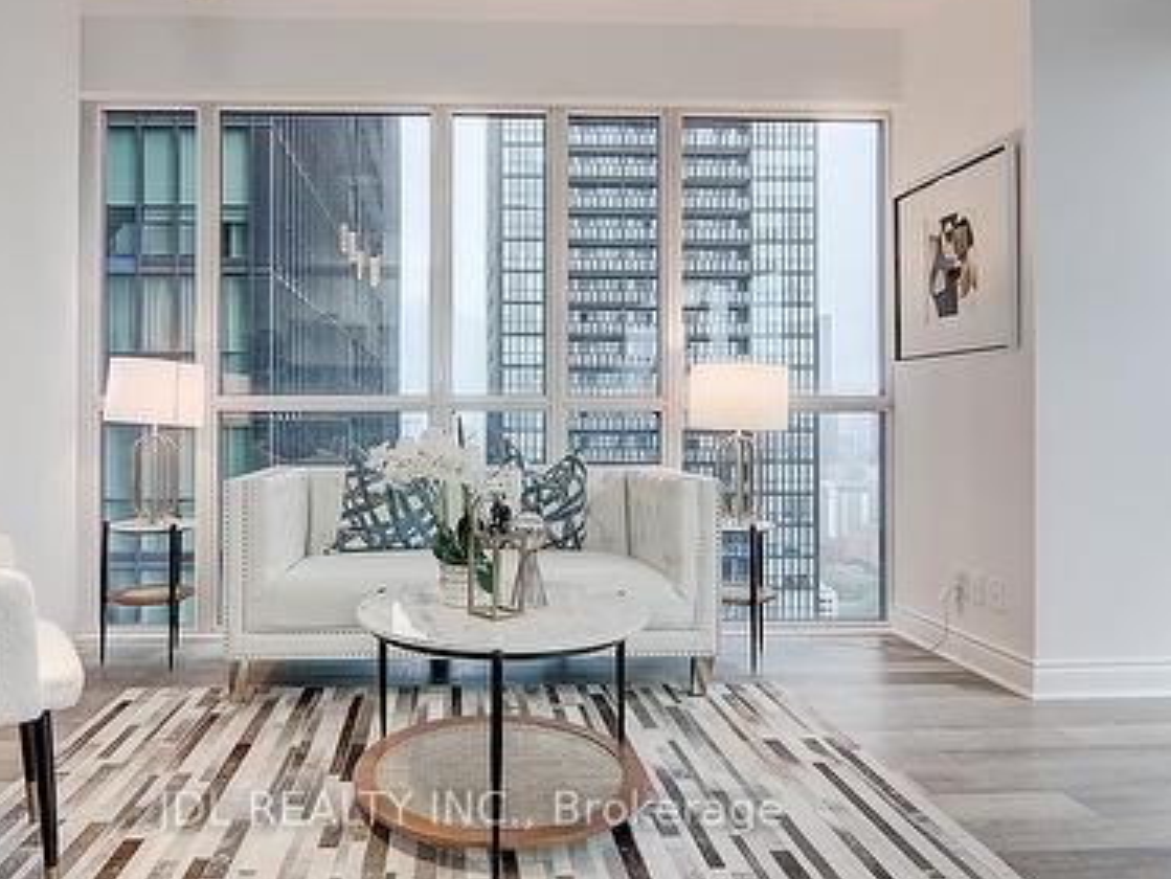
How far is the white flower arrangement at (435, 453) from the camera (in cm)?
243.4
